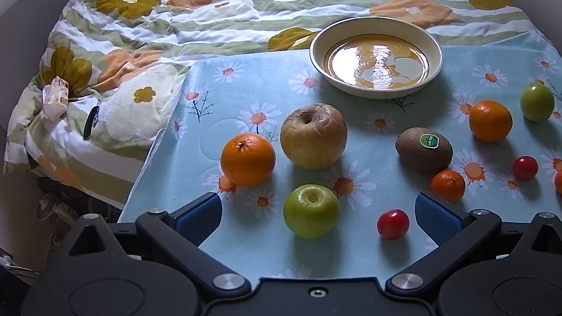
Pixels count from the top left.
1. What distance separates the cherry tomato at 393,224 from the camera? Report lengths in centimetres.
26.2 cm.
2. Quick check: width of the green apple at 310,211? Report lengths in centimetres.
5.1 cm.
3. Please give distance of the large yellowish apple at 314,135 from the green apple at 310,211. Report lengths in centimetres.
7.7 cm.
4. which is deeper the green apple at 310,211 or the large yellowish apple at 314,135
The large yellowish apple.
